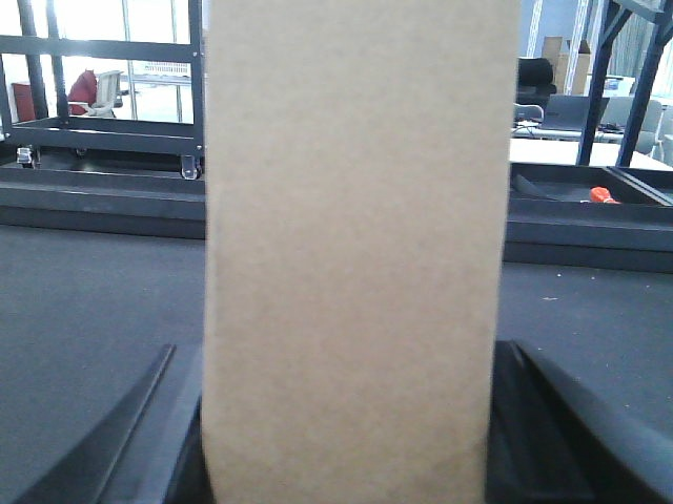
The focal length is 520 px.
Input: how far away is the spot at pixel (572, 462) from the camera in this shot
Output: About 0.077 m.
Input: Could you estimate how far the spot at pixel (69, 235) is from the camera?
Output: The camera is 1.063 m from the spot at pixel (69, 235).
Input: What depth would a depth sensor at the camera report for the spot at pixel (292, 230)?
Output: Around 0.088 m.
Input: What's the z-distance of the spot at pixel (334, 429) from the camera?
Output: It's 0.089 m away.
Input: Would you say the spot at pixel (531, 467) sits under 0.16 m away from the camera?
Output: Yes.
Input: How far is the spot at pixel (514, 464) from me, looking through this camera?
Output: I'd estimate 0.078 m.
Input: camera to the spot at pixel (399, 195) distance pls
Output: 0.086 m.
